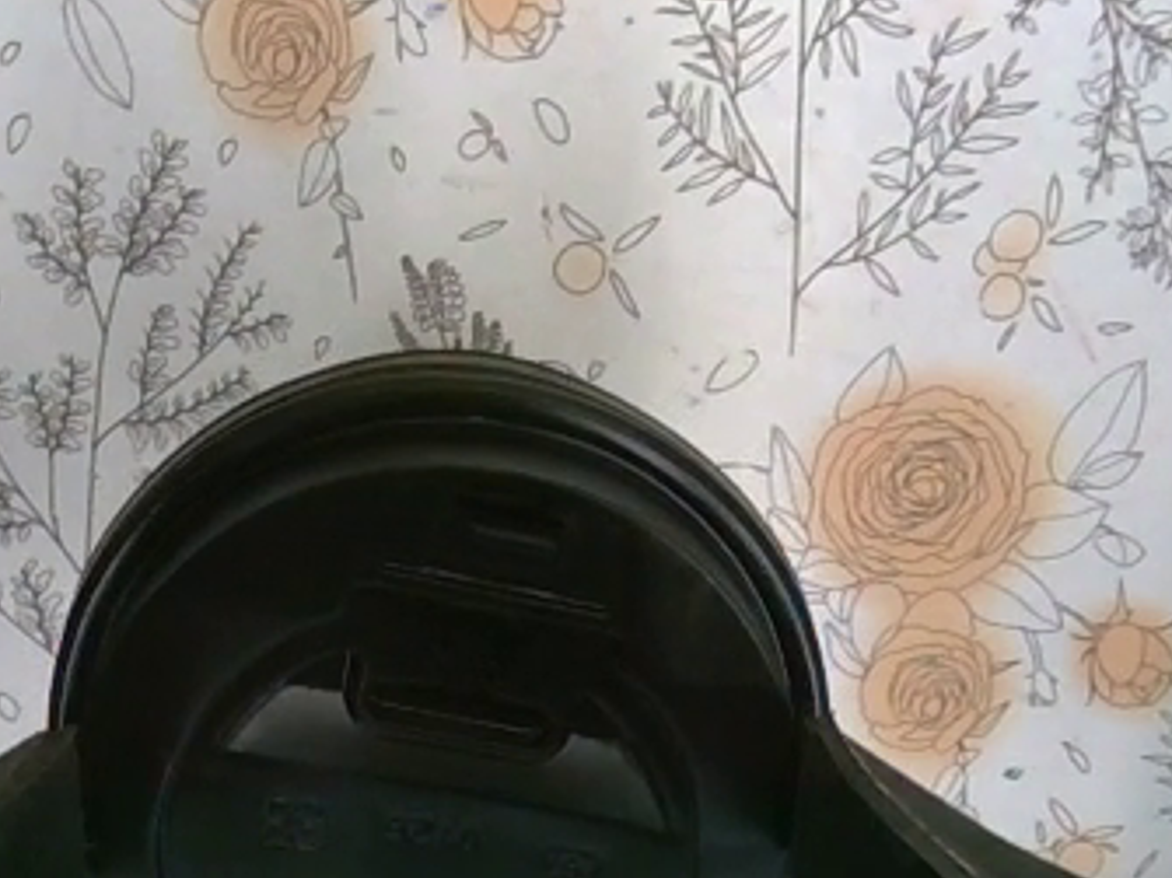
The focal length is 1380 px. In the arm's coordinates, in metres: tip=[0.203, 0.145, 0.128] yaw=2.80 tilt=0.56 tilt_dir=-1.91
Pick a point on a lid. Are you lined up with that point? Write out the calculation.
Lid: pixel (442, 666)
Where the gripper would land: (443, 762)
Offset right in the image: about 0.000 m
Offset up in the image: about 0.014 m
Image right, in the arm's axes = (cos(yaw), sin(yaw)) = (cos(2.80), sin(2.80)) = (-0.942, 0.335)
Image up, in the arm's axes = (-sin(yaw), cos(yaw)) = (-0.335, -0.942)
Move = offset right * image right + offset up * image up = 0.000 * (-0.942, 0.335) + 0.014 * (-0.335, -0.942) = (-0.005, -0.013) m
Target = tip + move = (0.203, 0.145) + (-0.005, -0.013) = (0.198, 0.132) m
Length of the move = sqrt((-0.005)^2 + (-0.013)^2) = 0.014 m
Lined up (within 0.02 m)? 0.014 < 0.02, so yes
